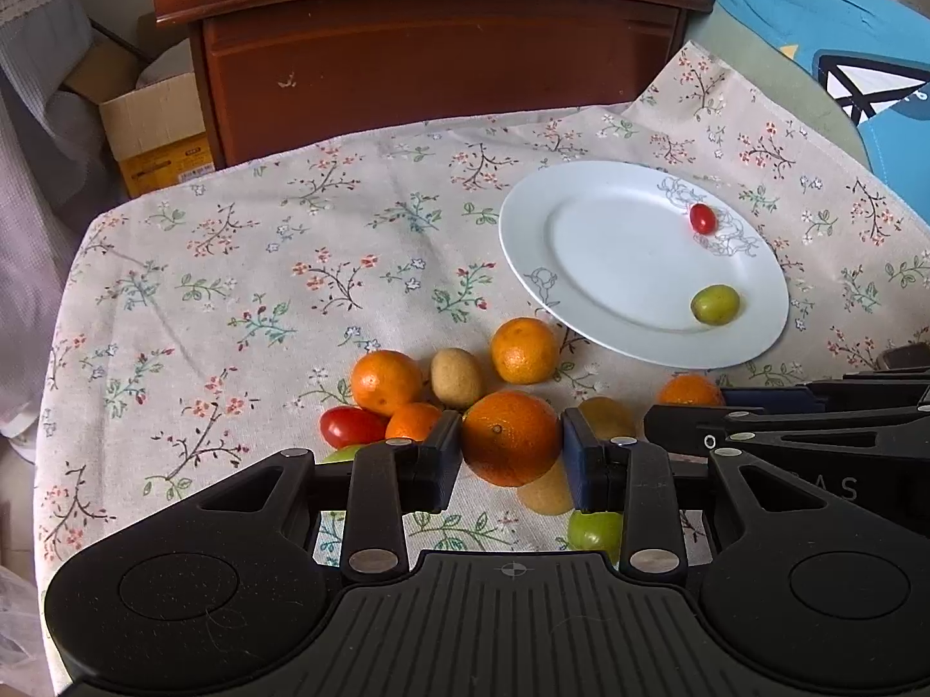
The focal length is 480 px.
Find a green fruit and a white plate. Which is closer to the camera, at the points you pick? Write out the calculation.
Green fruit: pixel (715, 306), depth ≈ 26.7 cm
White plate: pixel (598, 240), depth ≈ 32.2 cm
Depths: 26.7 < 32.2
Closer: green fruit
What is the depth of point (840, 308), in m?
0.31
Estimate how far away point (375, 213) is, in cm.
31.8
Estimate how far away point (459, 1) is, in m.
0.32
